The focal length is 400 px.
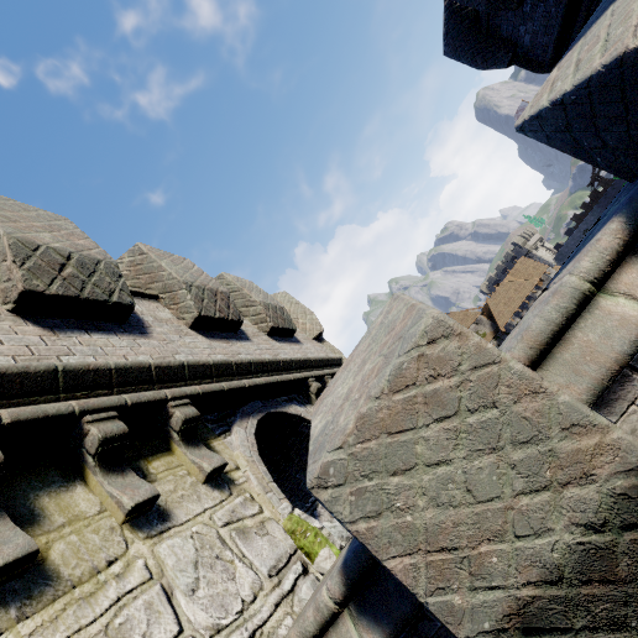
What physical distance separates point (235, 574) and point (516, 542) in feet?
7.54

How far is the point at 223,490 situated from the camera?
4058 mm

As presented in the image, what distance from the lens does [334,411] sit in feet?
9.55

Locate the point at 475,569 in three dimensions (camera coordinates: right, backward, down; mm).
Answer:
(811, -2085, 1300)

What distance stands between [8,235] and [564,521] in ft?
16.1

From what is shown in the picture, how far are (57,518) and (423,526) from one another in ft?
8.12

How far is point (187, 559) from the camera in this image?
10.2 feet

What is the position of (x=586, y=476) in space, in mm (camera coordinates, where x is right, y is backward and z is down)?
(1298, -1952, 765)

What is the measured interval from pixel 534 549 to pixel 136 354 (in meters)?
3.98

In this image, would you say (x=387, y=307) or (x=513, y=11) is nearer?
(x=387, y=307)

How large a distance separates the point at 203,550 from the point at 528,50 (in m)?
12.2

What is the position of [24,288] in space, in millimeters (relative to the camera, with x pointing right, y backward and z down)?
(-2717, -3596, -279)

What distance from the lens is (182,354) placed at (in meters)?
5.09

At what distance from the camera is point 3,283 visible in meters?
3.66

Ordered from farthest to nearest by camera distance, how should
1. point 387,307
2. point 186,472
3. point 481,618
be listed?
point 186,472
point 387,307
point 481,618

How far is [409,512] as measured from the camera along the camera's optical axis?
2.22 metres

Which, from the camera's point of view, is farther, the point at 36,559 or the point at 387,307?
the point at 387,307

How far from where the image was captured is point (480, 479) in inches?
83.1

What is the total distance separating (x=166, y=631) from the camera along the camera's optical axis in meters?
2.55

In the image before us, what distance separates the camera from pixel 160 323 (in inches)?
217

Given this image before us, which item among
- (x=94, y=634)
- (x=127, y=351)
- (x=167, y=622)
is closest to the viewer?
(x=94, y=634)

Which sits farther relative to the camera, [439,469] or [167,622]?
[167,622]

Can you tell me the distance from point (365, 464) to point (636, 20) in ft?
9.50
